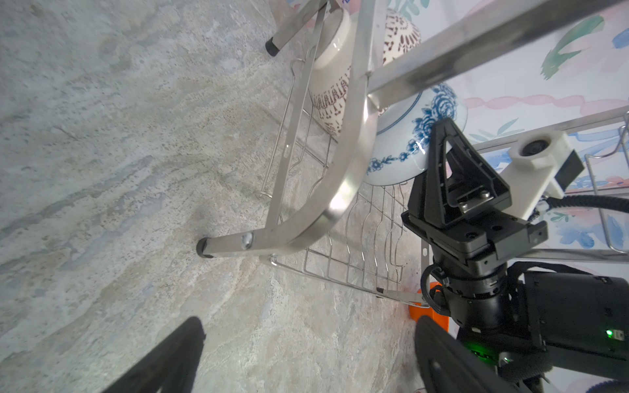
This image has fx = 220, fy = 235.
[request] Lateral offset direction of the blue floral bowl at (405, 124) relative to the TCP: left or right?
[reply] right
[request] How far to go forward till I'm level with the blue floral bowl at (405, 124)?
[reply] 12.0 centimeters
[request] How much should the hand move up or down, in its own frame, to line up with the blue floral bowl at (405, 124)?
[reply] up by 5.9 centimeters
